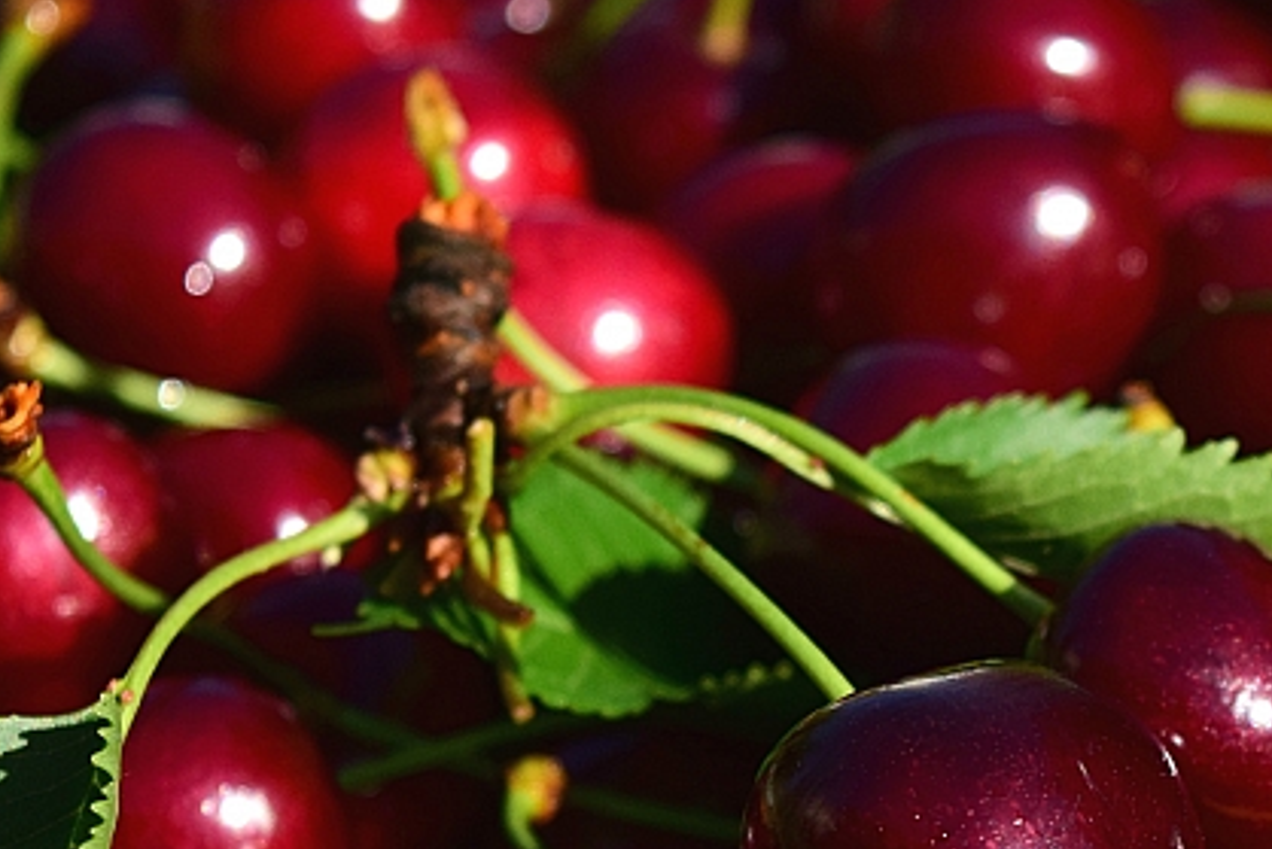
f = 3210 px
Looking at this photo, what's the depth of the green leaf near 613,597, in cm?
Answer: I'd say 18.9 centimetres.
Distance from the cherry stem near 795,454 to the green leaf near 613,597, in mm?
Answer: 16 millimetres
